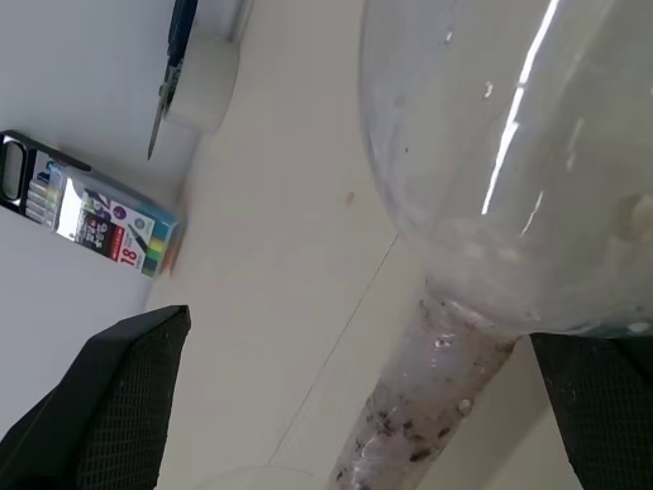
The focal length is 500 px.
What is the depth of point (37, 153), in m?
0.47
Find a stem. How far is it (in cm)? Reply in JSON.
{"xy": [449, 355], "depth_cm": 8.3}
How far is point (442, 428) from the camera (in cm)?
9.0
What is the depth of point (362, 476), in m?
0.10
